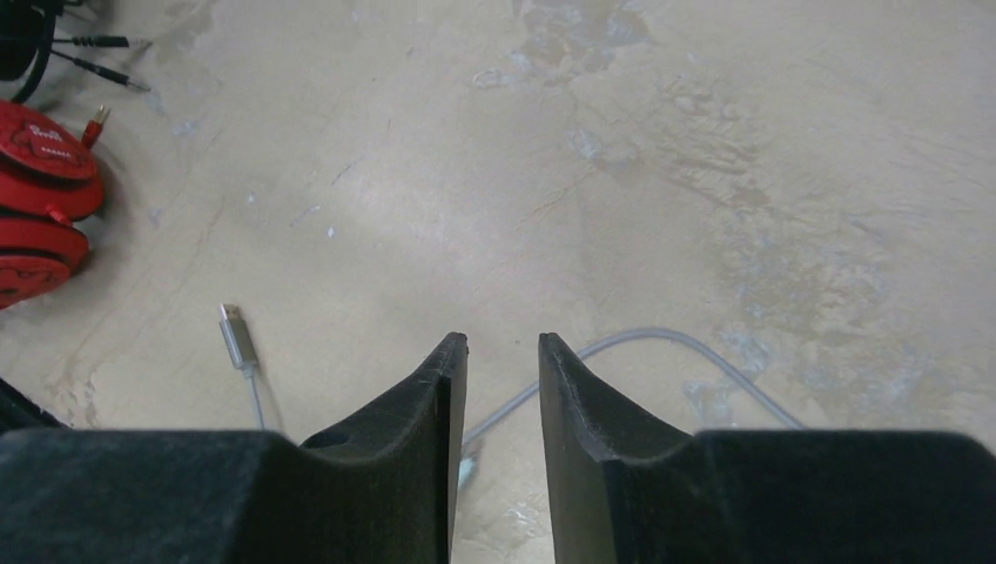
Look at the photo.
Operator: Would you say the red headset at (49, 179) is less than 200 mm from the gripper's fingertips?
A. Yes
B. No
Robot: B
